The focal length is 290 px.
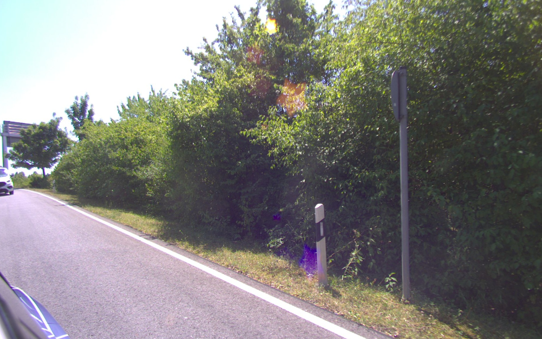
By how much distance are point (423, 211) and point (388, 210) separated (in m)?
0.72

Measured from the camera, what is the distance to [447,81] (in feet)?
13.0

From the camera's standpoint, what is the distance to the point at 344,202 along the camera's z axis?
5.50 meters

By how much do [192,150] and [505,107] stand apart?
7.29 metres

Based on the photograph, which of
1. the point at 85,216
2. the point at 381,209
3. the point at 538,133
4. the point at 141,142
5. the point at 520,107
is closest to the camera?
the point at 538,133

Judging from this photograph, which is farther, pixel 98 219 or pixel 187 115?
pixel 98 219

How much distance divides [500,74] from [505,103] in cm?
75

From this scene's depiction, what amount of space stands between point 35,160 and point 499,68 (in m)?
38.3

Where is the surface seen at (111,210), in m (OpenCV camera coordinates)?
(-6.19, 1.55, 11.19)

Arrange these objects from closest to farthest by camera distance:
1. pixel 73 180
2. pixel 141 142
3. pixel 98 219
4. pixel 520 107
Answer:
pixel 520 107 < pixel 98 219 < pixel 141 142 < pixel 73 180

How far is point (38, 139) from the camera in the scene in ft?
103

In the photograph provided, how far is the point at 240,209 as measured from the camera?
27.1ft

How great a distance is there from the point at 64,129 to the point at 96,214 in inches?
1148

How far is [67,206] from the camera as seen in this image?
1244 cm

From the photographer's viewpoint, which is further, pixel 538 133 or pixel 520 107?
pixel 520 107

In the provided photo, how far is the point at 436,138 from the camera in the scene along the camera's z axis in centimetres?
446

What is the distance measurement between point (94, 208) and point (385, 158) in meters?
11.8

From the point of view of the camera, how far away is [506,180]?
328cm

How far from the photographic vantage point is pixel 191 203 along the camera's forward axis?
824 cm

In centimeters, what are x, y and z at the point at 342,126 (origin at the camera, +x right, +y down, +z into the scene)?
(126, -73, 508)

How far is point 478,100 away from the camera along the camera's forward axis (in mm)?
3553

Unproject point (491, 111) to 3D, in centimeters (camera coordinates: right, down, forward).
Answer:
(270, -69, 357)

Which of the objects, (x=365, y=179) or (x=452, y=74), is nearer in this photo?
(x=452, y=74)
